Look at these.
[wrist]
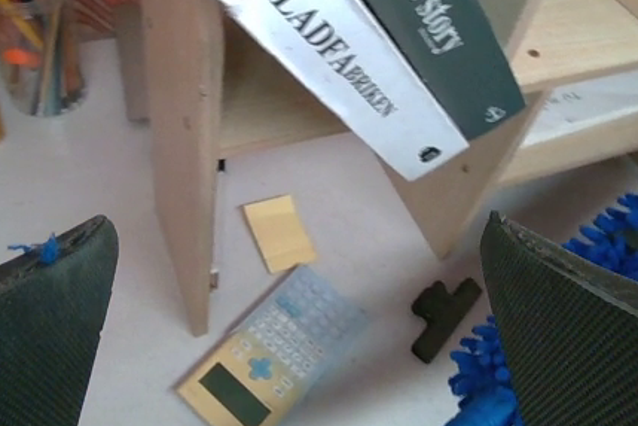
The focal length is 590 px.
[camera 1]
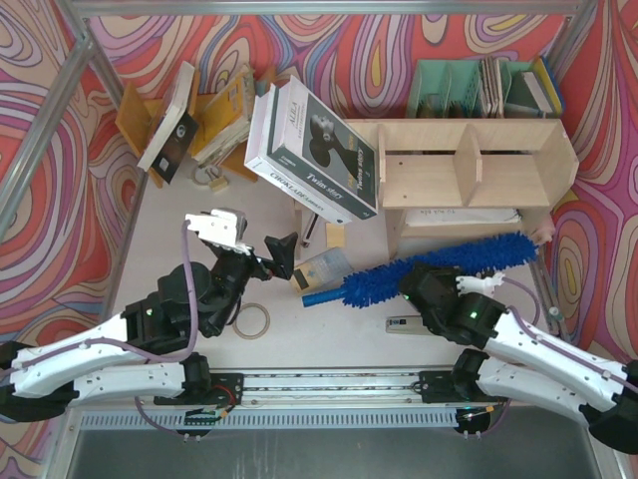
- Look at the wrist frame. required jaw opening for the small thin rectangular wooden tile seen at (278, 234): 5 cm.
